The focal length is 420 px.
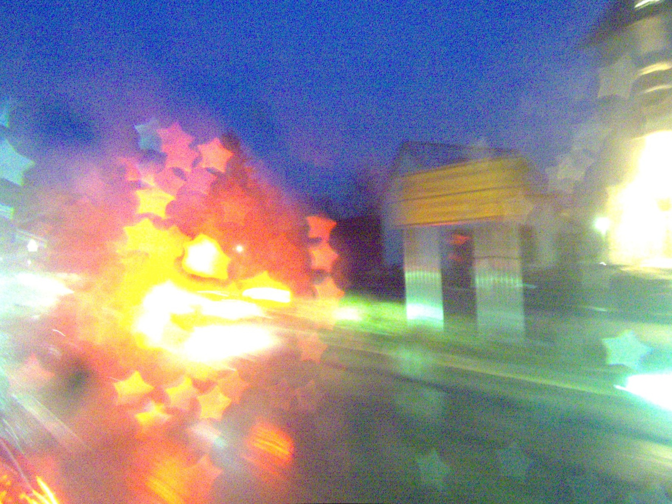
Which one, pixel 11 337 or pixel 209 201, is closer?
pixel 11 337

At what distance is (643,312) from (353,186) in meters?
39.4

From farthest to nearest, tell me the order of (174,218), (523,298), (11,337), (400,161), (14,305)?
(174,218), (14,305), (11,337), (400,161), (523,298)

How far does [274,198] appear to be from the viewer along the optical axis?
239 ft

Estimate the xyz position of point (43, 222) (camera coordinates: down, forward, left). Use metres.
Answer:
(-2.74, 40.36, 27.79)

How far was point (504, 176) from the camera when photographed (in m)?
5.98

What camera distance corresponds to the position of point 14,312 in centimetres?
1259

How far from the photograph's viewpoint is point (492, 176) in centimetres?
609

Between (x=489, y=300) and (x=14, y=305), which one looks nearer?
(x=489, y=300)

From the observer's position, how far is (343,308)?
312 inches

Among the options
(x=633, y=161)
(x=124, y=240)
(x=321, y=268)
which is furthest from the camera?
(x=124, y=240)

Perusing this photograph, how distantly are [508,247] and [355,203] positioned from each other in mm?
42010

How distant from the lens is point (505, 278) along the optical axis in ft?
19.8

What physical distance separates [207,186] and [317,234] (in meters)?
32.8

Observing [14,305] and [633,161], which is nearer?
[633,161]

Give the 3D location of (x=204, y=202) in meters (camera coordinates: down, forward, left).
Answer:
(-7.43, 65.28, 20.30)

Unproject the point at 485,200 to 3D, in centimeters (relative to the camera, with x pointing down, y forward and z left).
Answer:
(-74, 617, -222)

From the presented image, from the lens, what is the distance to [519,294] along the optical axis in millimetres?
5976

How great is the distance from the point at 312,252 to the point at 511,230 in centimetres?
3343

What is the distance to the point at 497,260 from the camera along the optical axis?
6107mm

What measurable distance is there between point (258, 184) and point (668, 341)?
6363 centimetres

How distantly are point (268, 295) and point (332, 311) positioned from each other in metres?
3.01

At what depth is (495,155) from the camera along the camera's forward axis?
6043mm
